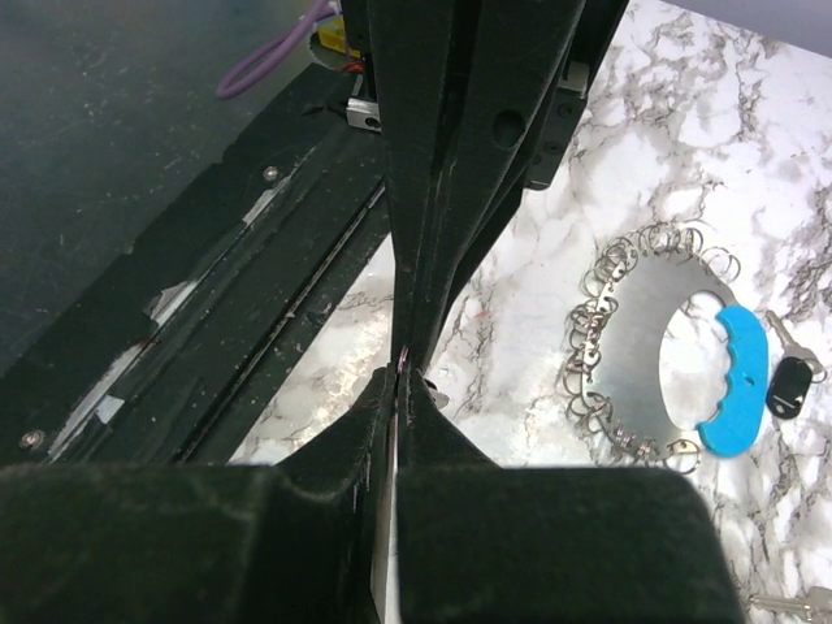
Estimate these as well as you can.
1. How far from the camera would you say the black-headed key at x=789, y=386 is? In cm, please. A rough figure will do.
34 centimetres
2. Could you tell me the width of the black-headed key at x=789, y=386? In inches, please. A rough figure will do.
1 inch
